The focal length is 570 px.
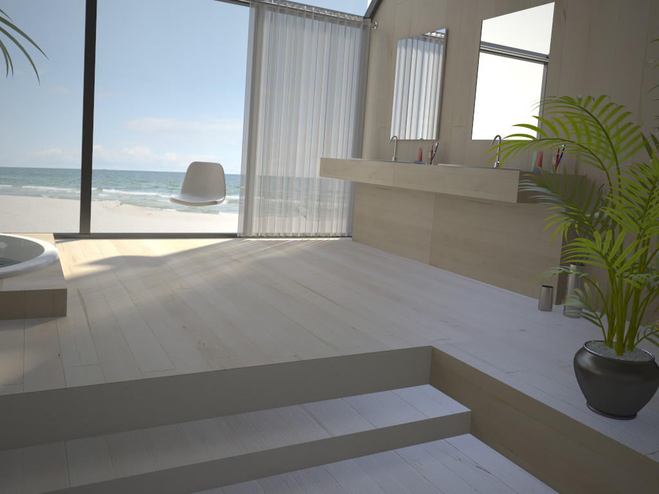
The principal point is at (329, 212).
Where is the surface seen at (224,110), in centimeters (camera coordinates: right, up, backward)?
(-276, 269, -1492)

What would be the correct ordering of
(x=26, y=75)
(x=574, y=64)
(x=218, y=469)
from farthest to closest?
(x=26, y=75), (x=574, y=64), (x=218, y=469)

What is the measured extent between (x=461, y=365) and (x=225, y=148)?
1336 cm

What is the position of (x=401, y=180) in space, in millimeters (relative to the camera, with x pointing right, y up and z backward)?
(519, 233, -4086)

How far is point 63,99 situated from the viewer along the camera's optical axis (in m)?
13.6

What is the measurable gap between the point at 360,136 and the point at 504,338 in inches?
125

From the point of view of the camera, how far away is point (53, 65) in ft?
43.9

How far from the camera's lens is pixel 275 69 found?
16.4 ft

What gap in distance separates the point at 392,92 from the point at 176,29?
1081 cm

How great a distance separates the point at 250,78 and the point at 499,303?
287cm

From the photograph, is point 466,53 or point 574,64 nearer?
point 574,64

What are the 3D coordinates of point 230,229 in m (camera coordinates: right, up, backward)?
(-2.67, -0.44, -15.29)

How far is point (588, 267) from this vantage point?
3.33m

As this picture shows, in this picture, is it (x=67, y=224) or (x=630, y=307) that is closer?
(x=630, y=307)

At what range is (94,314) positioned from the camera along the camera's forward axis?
2.57 m

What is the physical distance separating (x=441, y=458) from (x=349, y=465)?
341mm

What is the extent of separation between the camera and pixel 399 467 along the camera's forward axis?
6.39ft

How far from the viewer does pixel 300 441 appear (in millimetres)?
1894

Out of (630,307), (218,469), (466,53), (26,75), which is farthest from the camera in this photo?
(26,75)

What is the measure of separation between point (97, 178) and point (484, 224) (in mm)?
12286

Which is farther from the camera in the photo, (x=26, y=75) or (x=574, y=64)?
(x=26, y=75)

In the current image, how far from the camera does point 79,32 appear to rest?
13549mm

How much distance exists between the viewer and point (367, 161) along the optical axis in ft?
14.8
